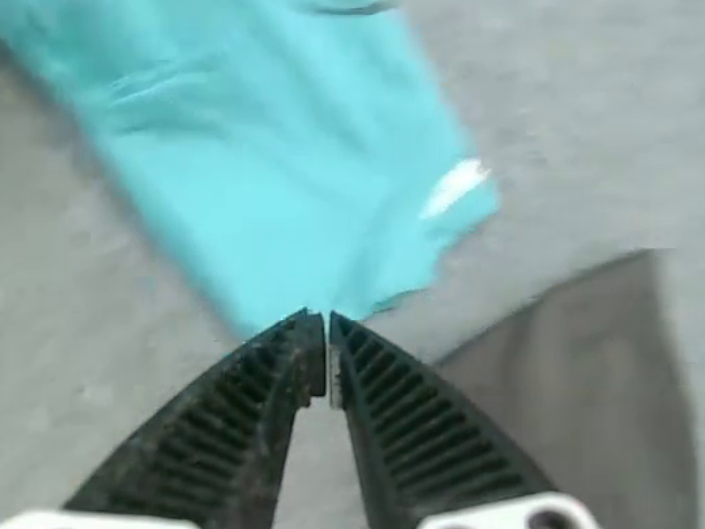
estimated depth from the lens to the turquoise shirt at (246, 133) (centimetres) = 26.2
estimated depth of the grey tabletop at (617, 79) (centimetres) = 32.3
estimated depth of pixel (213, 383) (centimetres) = 10.5
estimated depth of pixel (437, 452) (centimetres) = 9.2
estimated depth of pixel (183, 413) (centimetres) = 9.8
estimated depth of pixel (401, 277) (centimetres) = 29.7
